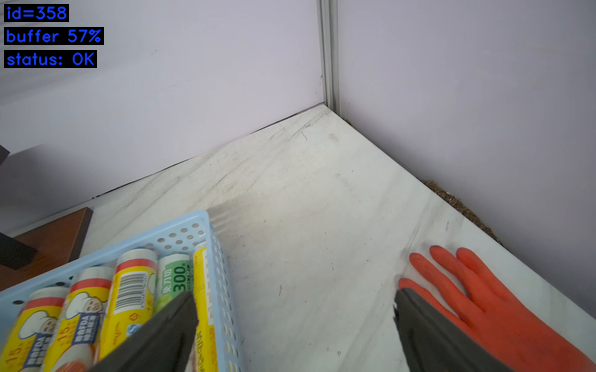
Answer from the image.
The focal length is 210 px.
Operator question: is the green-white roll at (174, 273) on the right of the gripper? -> no
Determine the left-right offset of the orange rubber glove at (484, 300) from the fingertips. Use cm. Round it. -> 20 to the right
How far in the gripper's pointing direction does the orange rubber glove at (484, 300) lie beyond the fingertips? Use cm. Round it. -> 8
